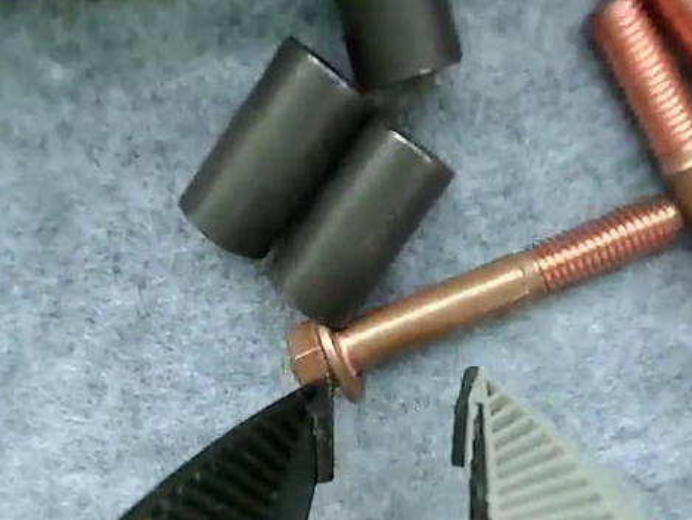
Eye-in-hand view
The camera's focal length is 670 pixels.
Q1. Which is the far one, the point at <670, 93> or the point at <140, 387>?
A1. The point at <140, 387> is deeper.

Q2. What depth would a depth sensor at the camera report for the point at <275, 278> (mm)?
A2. The depth is 108 mm.

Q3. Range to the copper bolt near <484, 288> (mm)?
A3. Its depth is about 115 mm.

